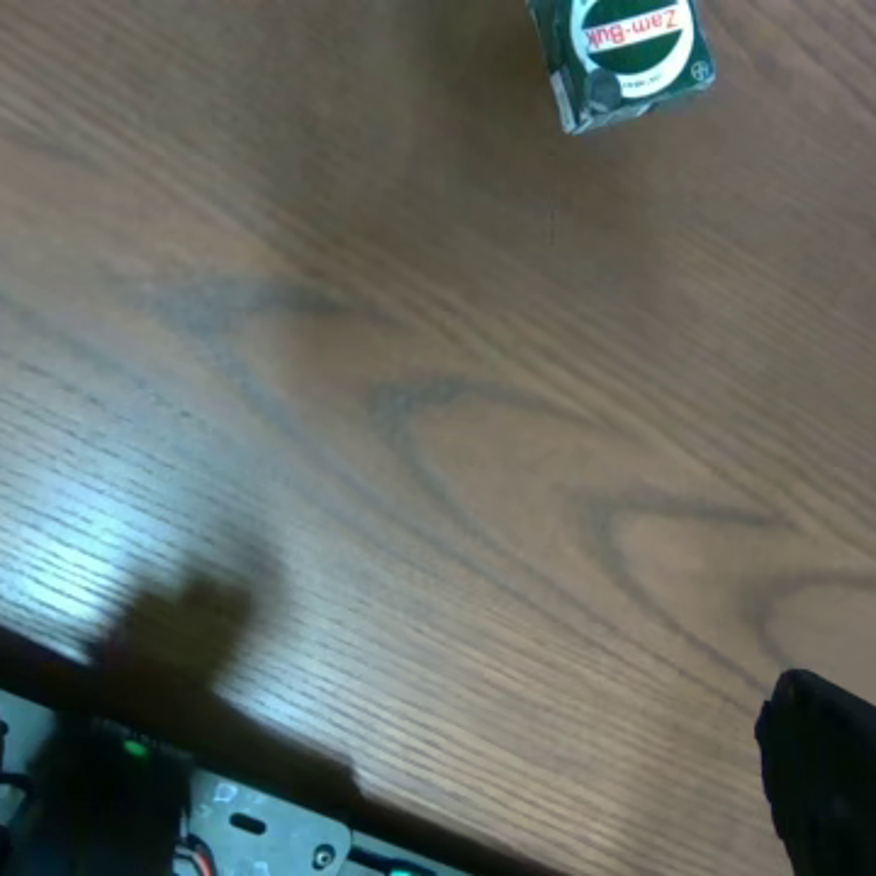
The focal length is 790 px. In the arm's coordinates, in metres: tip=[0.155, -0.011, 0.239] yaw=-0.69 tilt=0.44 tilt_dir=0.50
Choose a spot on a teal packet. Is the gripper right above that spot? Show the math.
Teal packet: at (629, 59)
Spot straight below the gripper: (269, 485)
Error right in the picture ≈ 0.143 m
Error up in the picture ≈ 0.178 m
Picture right, in the arm's axes = (cos(yaw), sin(yaw)) = (cos(-0.69), sin(-0.69)) = (0.771, -0.637)
Picture up, in the arm's axes = (-sin(yaw), cos(yaw)) = (0.637, 0.771)
Move = error right × picture right + error up × picture up = 0.143 × (0.771, -0.637) + 0.178 × (0.637, 0.771) = (0.224, 0.046) m
Target = tip + move = (0.155, -0.011) + (0.224, 0.046) = (0.379, 0.035) m
Length of the move = √(0.224² + 0.046²) = 0.229 m
Lined up (within 0.02 m)? 0.229 ≥ 0.02, so no
